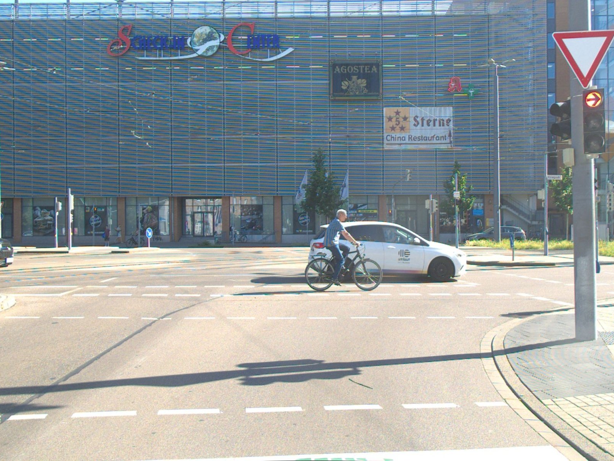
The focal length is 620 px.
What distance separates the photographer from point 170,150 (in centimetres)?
6324

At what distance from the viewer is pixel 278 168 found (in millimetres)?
62832

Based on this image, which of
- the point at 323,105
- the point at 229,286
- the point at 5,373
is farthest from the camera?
the point at 323,105

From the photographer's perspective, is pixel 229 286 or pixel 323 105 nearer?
pixel 229 286

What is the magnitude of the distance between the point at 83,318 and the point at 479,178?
2242 inches

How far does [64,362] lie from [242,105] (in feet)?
190

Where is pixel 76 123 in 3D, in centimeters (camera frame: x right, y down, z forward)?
(-2346, -1042, 6336)

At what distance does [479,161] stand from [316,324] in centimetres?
5598

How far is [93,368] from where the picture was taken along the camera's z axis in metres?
6.75

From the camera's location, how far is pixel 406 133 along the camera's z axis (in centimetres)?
6243

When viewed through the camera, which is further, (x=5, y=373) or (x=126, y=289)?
(x=126, y=289)

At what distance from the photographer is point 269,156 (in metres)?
62.9

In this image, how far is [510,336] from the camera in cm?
878

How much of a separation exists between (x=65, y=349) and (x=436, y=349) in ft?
15.2

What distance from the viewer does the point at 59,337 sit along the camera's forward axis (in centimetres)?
836

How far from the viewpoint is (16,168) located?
209 ft

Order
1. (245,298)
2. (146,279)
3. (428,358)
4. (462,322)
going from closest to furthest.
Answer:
(428,358), (462,322), (245,298), (146,279)

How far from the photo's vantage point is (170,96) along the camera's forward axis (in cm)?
6308

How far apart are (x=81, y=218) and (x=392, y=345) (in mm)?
61006

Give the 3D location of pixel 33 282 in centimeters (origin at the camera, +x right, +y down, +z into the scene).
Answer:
(-706, 127, 1608)

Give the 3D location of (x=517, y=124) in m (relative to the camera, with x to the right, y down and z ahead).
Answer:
(21.19, -10.15, 62.25)

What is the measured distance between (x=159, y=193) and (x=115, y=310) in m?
53.8

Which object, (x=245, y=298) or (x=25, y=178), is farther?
(x=25, y=178)
